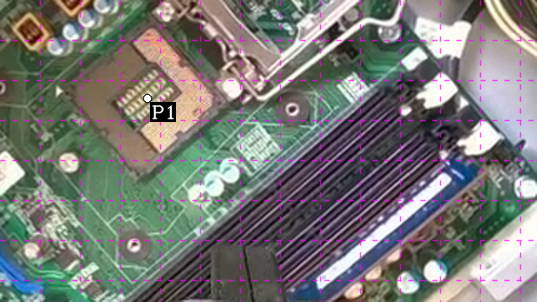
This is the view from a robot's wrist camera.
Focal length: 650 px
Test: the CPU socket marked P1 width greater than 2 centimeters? yes
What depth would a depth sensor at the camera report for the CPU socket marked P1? Maybe 23.3 centimeters.
